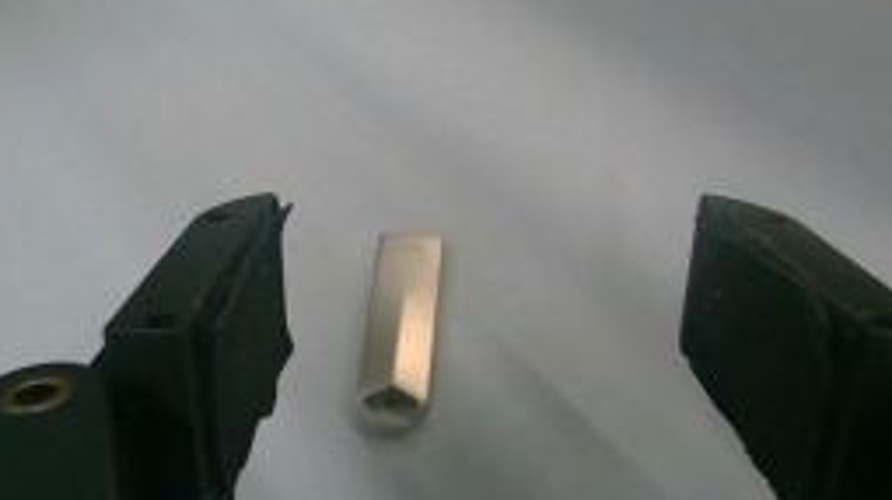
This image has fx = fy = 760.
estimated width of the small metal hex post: 1.2cm
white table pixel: 736,22
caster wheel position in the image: not in view
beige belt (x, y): not in this picture
